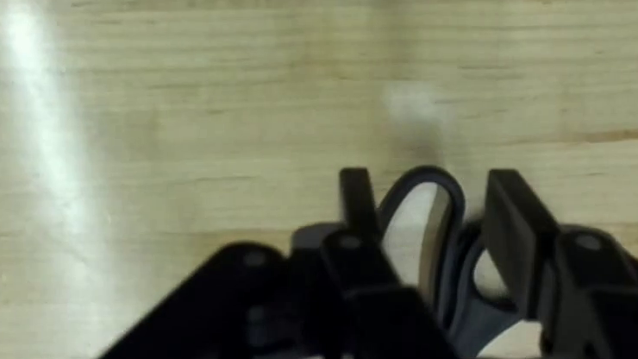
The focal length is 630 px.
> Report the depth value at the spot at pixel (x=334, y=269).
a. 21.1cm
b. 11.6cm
b. 11.6cm
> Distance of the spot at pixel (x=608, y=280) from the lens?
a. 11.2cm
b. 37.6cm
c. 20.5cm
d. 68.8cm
a. 11.2cm
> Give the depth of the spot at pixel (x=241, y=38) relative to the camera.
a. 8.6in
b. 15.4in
a. 8.6in
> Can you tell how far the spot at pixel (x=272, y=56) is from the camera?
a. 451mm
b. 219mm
b. 219mm
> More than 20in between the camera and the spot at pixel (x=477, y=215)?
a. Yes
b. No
b. No
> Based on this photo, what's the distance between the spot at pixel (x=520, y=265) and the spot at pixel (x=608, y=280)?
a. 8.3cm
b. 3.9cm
b. 3.9cm
